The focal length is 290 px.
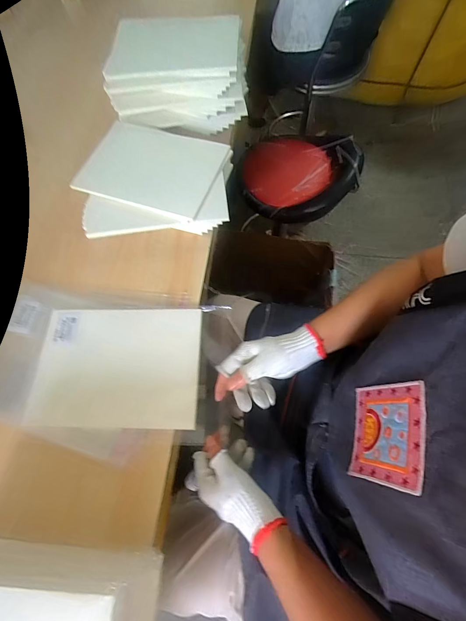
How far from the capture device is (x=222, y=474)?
14.50 inches

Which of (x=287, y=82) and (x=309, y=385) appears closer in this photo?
(x=309, y=385)

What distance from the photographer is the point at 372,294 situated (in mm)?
383

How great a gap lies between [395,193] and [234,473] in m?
1.680

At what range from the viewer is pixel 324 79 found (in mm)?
1056

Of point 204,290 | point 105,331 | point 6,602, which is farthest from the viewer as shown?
point 204,290

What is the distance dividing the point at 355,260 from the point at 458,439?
1385 mm

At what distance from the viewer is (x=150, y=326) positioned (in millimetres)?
489

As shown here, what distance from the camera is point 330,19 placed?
840 millimetres

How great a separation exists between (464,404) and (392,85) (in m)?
2.109

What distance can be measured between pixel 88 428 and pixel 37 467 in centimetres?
8.5

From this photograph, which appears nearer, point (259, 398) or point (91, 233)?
point (259, 398)

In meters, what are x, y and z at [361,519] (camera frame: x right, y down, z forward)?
(0.106, 0.172, 0.242)

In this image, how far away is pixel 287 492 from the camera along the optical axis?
0.446 m

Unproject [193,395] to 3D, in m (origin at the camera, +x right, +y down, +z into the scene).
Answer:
(-0.062, 0.133, 0.459)

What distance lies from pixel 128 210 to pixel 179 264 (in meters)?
0.135

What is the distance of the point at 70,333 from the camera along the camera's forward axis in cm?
48.2

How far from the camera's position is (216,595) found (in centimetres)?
41.6

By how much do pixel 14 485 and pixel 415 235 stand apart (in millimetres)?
1750

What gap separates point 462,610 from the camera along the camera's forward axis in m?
0.158

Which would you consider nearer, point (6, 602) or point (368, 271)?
point (6, 602)

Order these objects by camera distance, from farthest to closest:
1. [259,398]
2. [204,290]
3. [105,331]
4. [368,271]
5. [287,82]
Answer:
[368,271]
[287,82]
[204,290]
[105,331]
[259,398]

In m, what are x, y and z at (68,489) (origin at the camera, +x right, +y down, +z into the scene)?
(-0.224, 0.244, 0.401)
